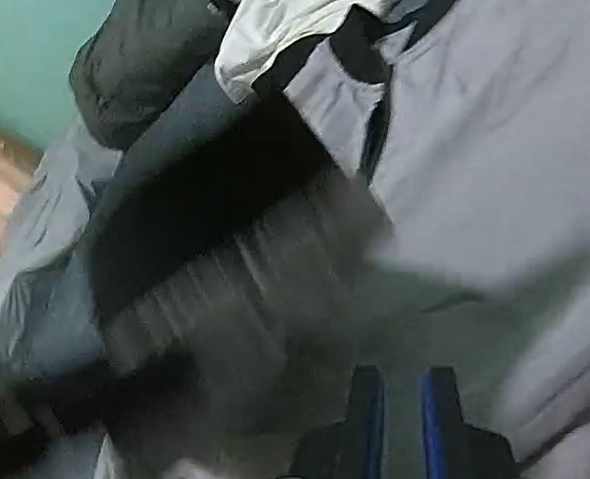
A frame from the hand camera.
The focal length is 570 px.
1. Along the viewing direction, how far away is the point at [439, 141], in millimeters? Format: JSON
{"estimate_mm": 296}
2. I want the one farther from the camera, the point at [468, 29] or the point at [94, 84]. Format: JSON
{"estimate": "point at [94, 84]"}
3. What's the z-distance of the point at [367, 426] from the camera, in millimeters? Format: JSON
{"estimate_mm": 100}
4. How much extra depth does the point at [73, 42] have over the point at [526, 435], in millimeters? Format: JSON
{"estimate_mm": 1436}
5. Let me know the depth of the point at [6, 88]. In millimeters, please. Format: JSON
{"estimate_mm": 1834}
